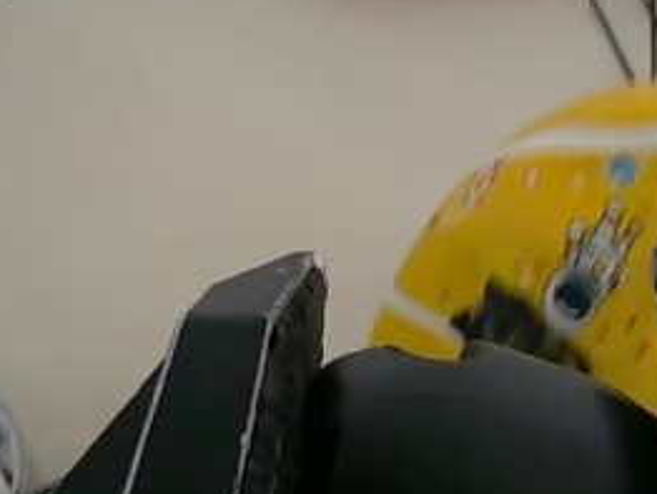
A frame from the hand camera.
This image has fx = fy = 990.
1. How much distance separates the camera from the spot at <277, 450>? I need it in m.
0.074 m
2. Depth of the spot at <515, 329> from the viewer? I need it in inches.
8.6 in
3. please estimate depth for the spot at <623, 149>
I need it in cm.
24.2 cm
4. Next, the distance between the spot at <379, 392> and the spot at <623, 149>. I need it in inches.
7.0 in
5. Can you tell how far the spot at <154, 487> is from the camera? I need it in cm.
6.4 cm
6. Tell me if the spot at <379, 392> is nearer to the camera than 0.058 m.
Nope
